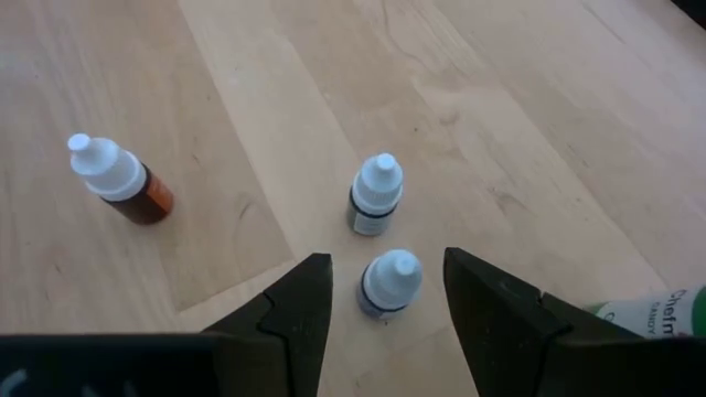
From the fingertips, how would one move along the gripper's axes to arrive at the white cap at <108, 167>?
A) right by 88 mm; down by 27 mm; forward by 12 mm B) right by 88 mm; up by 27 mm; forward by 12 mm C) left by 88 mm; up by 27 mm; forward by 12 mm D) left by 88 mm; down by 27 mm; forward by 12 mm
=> C)
